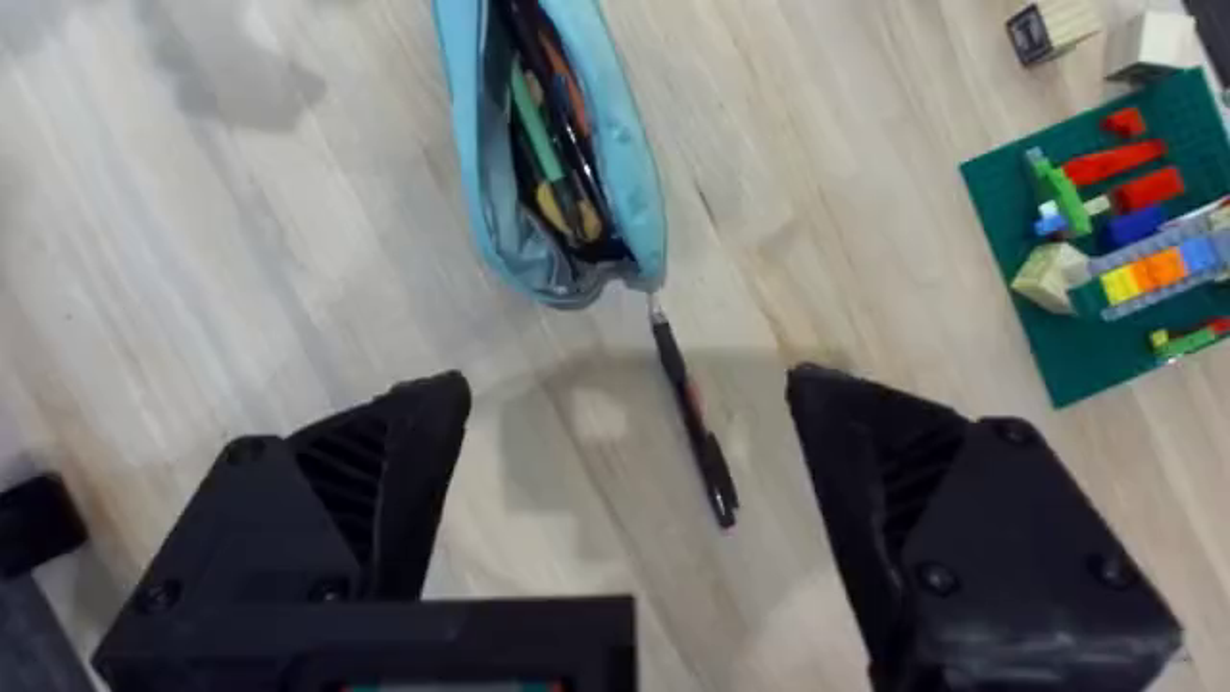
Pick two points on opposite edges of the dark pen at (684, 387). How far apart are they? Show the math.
Physical size ≈ 14.2 cm
Edge pixels: (654, 297), (732, 526)
Size in the image = √((732 − 654)² + (526 − 297)²) = 242 px
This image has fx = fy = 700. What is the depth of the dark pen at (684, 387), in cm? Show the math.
Distance = focal length × physical size ÷ size in the image = 700 × 14.2 ÷ 242 = 41.1 cm
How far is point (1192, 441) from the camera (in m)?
0.43
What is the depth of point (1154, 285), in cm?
35.2
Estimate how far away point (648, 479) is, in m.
0.42
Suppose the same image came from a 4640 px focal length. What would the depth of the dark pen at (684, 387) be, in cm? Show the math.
Distance = focal length × physical size ÷ size in the image = 4640 × 14.2 ÷ 242 = 272.3 cm
